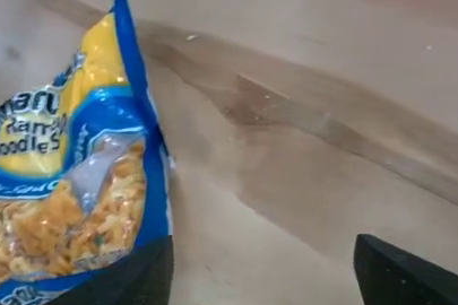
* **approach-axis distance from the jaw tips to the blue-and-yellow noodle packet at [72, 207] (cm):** 4.5
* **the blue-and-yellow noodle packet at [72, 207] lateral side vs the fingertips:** left
